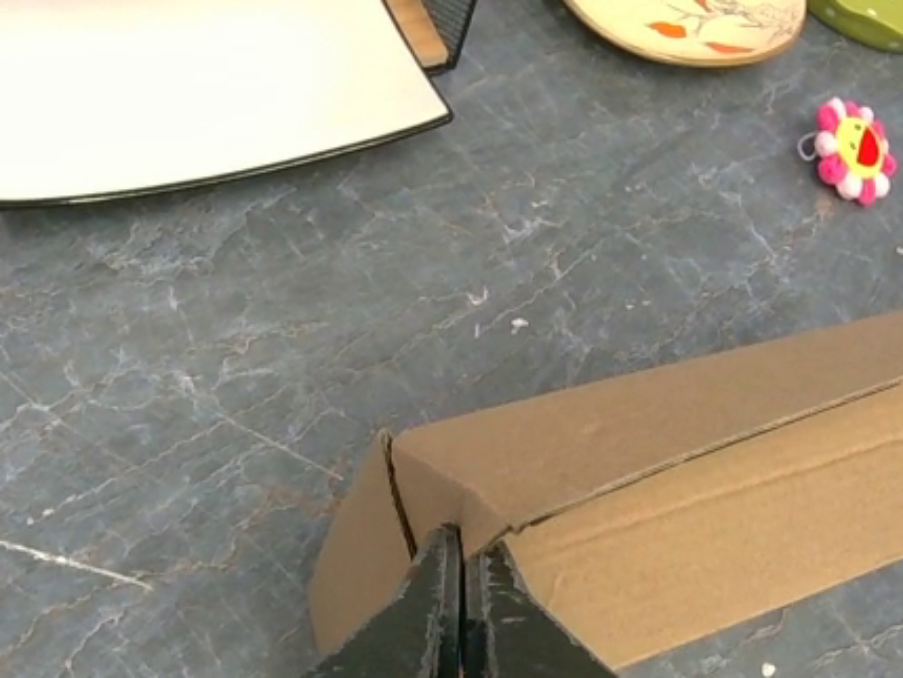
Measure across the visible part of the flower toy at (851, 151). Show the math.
Physical size ≈ 6.7 cm
Edge pixels: (820, 109), (884, 195)
Size in the image = √((884 - 820)² + (195 - 109)²) = 107 px
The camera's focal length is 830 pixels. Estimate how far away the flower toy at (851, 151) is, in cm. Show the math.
Depth = focal length × physical size / size in the image = 830 × 6.7 / 107 = 52.0 cm
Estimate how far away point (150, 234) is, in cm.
37.7
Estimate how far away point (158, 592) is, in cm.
32.3
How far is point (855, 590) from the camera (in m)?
0.411
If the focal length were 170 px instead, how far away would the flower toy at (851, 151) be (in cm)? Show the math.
Depth = focal length × physical size / size in the image = 170 × 6.7 / 107 = 10.6 cm
